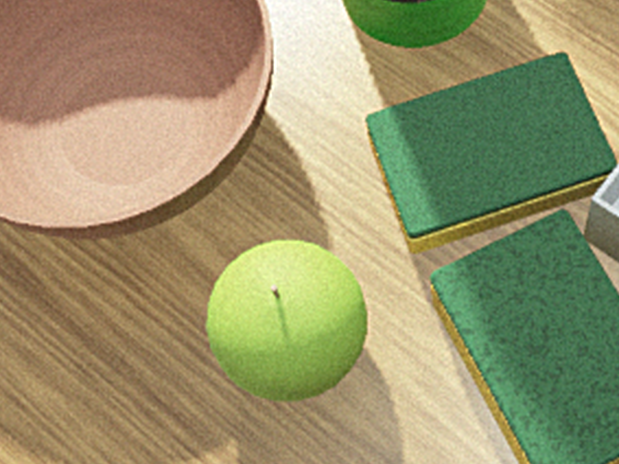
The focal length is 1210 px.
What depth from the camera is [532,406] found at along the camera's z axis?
48.3cm

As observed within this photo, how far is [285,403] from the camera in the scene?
532mm

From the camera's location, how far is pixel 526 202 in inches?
21.08

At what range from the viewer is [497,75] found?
1.816 ft

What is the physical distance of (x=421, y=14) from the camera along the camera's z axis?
22.23 inches

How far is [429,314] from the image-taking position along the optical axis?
54.0cm
